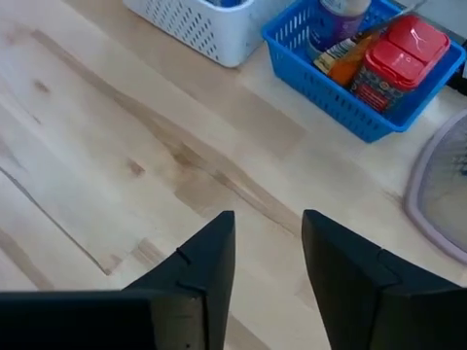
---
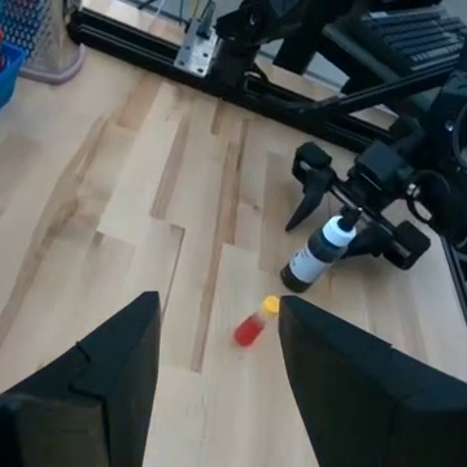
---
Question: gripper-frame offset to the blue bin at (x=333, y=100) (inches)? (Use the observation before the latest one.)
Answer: To get to the blue bin at (x=333, y=100): 2.7 inches right, 0.6 inches up and 7.8 inches forward.

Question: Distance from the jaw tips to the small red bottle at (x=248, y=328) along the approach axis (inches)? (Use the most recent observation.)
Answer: Roughly 9.2 inches.

